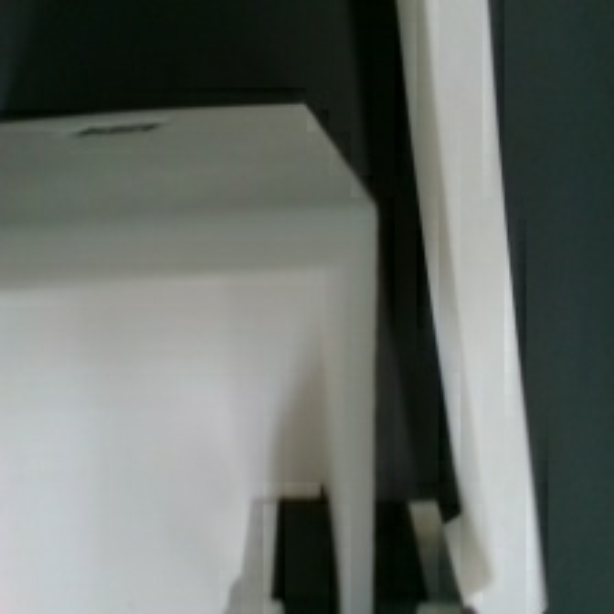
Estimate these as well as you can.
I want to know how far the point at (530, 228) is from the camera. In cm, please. Around 18.9cm.
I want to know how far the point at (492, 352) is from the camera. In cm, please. Around 16.2cm.
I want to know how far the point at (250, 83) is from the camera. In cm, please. Around 16.6cm.
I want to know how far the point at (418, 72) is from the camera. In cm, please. Around 15.6cm.
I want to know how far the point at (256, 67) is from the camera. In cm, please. Around 16.6cm.
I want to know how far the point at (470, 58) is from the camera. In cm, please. Around 14.4cm.
